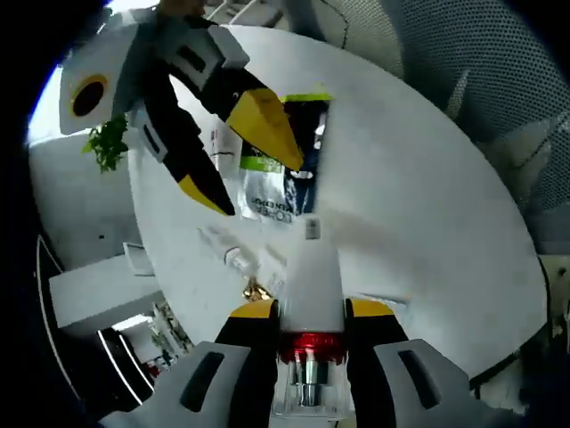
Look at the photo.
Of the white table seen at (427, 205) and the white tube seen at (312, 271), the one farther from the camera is the white table.
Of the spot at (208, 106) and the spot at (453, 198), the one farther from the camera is the spot at (453, 198).
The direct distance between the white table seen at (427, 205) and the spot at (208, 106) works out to 17.9 centimeters.
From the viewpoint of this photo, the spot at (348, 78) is 15.1 centimeters away.
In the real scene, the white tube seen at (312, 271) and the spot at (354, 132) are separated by 13.2 centimeters, point to point.
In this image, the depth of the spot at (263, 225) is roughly 24.1 centimeters.
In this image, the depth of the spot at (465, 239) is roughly 12.5 centimeters.
